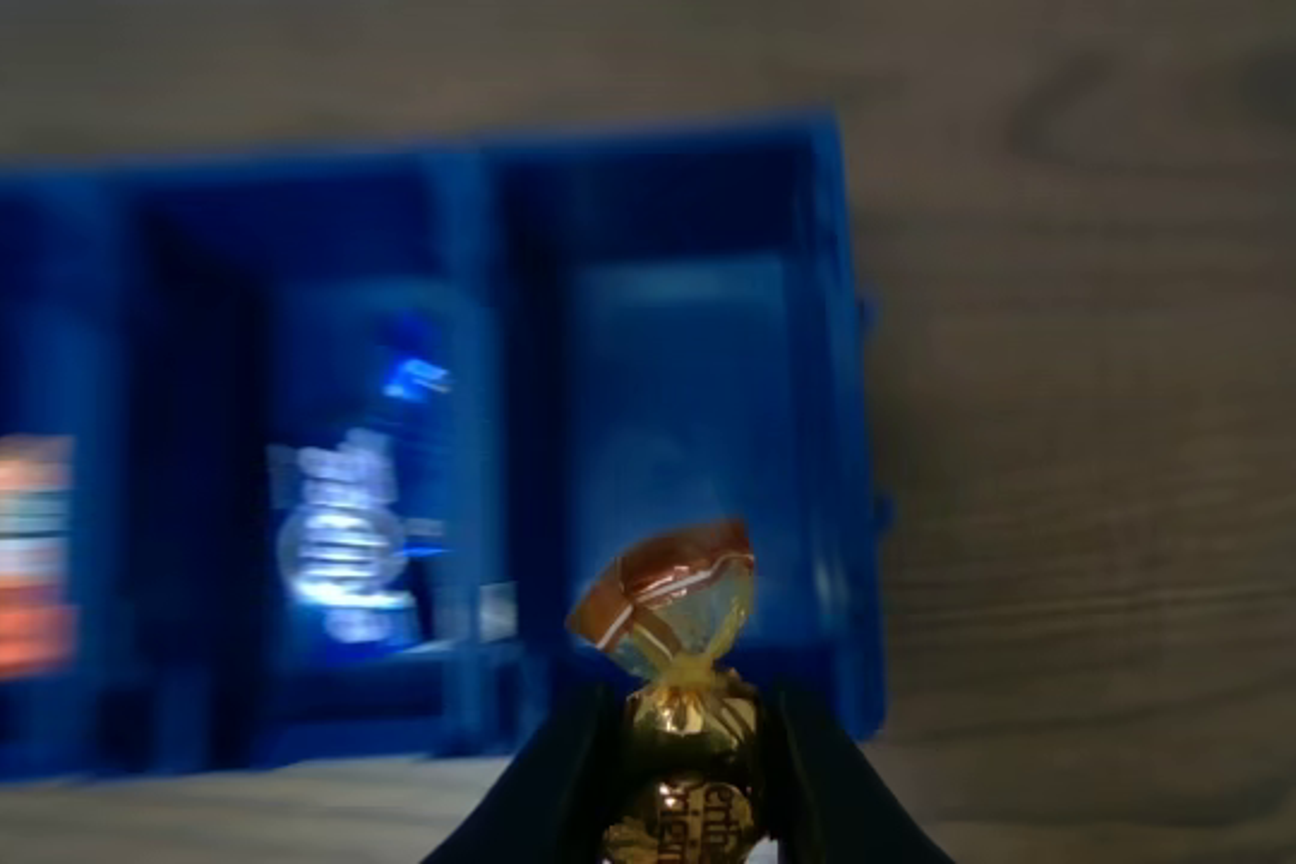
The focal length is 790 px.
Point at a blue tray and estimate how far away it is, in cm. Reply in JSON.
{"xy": [543, 310], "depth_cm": 25.2}
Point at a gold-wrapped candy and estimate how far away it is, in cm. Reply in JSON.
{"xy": [658, 615], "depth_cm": 8.4}
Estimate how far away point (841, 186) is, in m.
0.20
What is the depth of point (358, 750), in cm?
22.9
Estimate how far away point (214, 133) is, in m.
0.29
